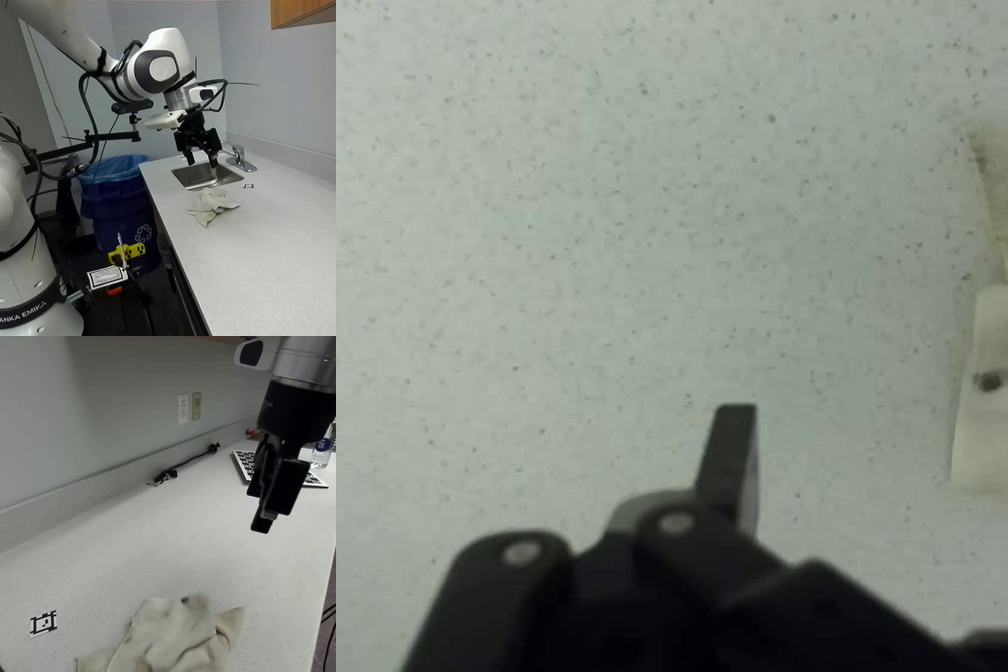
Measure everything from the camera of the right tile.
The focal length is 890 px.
From the camera, how far is the spot at (x=413, y=620)? Answer in a sentence. Measured from the camera, the spot at (x=413, y=620) is 51.3 cm away.
i need the depth for the spot at (x=925, y=184)
Answer in a sentence. The spot at (x=925, y=184) has a depth from the camera of 33.4 cm.
Quick check: how far is the spot at (x=891, y=284) from the spot at (x=464, y=595)? Answer in a sentence. The 3D distance between the spot at (x=891, y=284) and the spot at (x=464, y=595) comes to 28.0 cm.
